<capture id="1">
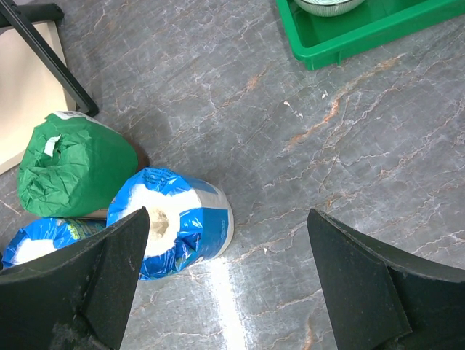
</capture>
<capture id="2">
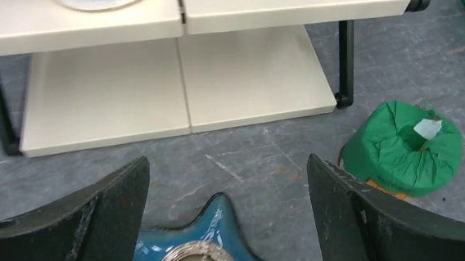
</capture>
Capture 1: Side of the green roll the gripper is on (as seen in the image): right
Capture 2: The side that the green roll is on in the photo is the right.
